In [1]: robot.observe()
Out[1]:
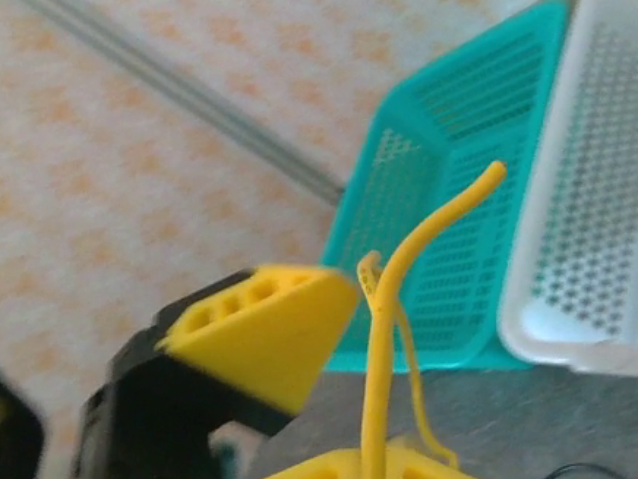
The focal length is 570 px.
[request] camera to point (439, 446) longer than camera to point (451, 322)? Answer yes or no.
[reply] No.
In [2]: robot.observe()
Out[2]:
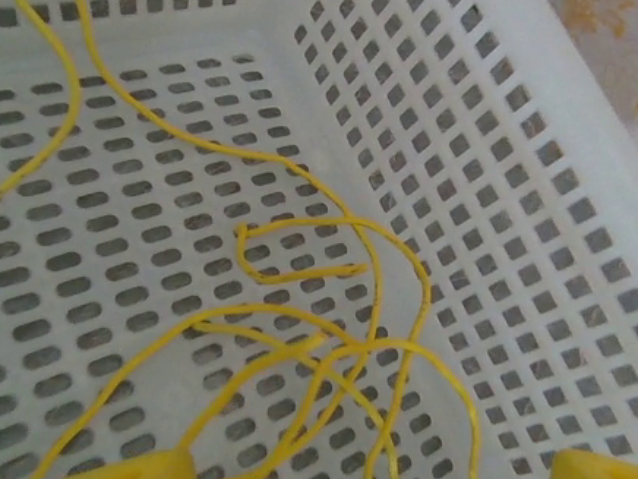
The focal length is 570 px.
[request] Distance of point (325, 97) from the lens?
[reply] 24.5 centimeters.
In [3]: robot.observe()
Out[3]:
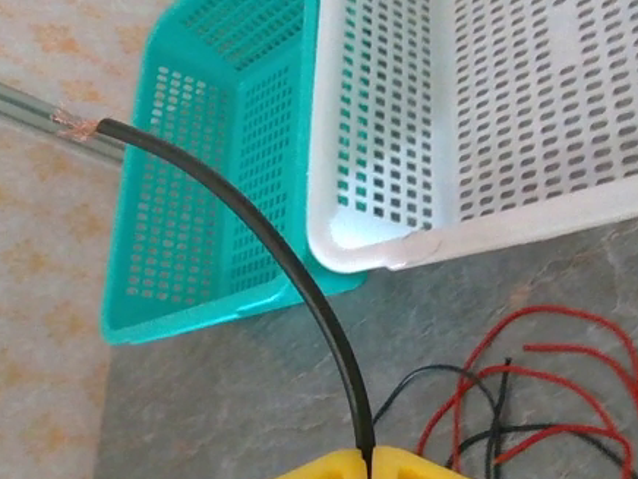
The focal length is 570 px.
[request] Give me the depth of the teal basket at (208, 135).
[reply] 62.9 centimeters.
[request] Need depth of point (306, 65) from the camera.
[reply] 40.4 centimeters.
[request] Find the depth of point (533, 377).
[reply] 32.8 centimeters.
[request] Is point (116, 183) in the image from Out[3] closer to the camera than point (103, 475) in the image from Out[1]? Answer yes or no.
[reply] No.
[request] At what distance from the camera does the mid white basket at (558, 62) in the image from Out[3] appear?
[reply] 37.0 centimeters.
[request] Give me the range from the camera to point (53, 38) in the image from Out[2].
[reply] 21.8 centimeters.
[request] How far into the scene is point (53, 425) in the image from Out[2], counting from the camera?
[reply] 18.0 centimeters.
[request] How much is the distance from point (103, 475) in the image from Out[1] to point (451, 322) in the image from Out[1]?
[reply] 43.0 centimeters.
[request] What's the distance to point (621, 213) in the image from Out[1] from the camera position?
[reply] 41.2 centimeters.
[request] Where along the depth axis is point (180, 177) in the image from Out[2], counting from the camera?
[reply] 22.6 centimeters.
